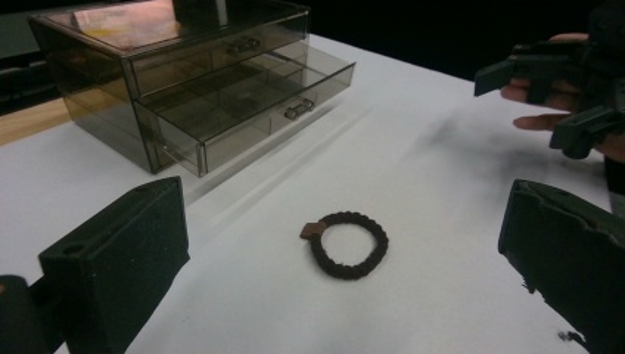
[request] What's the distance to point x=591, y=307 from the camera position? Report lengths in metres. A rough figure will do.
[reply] 0.06 metres
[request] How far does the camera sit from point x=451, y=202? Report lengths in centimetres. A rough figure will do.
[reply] 30 centimetres
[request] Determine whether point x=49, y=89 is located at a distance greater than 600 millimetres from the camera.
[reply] Yep
